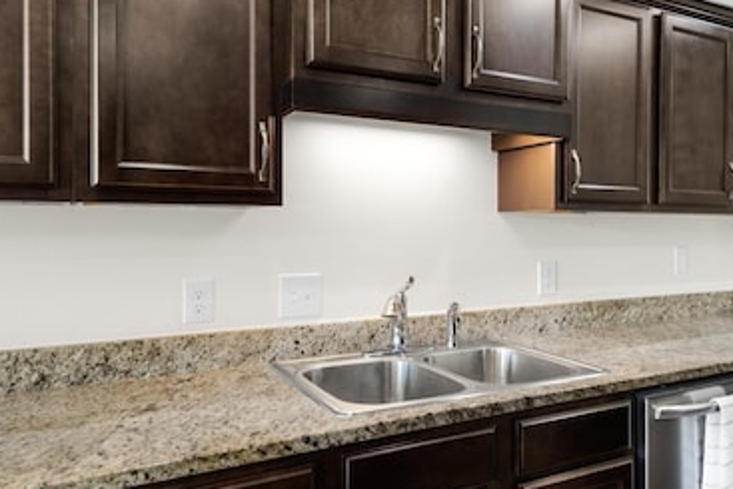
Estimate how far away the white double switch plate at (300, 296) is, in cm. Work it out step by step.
Endpoints: (299, 273), (299, 320)
Real size: about 15.0 cm
Apparent size = 320 - 273 = 47 px
Focal length: about 620 px
Depth = focal length * real size / apparent size = 620 * 15.0 / 47 = 197.9 cm
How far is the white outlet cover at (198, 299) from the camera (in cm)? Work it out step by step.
Endpoints: (197, 278), (197, 325)
Real size: about 14.1 cm
Apparent size = 325 - 278 = 47 px
Depth = focal length * real size / apparent size = 620 * 14.1 / 47 = 186.0 cm
